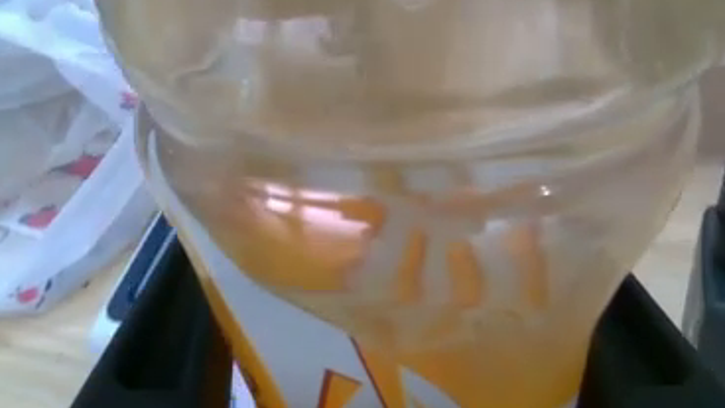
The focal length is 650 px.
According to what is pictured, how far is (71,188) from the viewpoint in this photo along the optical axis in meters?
0.55

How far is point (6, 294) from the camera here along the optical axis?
1.365 feet

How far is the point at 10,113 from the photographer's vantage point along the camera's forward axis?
2.021 ft

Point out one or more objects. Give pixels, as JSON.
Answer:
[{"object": "bottle", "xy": [416, 259]}]

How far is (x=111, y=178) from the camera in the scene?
1.399ft

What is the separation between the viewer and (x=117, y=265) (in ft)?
1.51

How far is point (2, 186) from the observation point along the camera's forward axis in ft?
1.89

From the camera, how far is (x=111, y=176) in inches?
16.76

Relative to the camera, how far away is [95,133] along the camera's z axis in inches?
24.65

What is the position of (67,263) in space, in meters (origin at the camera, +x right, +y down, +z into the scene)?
(-0.201, 0.041, 0.428)

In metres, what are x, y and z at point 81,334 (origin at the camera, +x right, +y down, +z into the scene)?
(-0.186, 0.086, 0.415)
